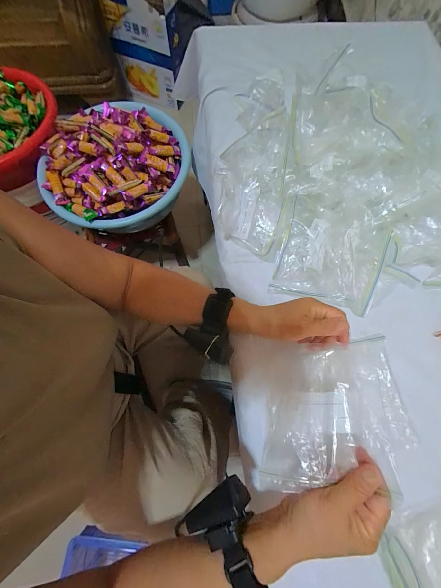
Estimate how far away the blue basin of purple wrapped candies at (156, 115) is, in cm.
61.8
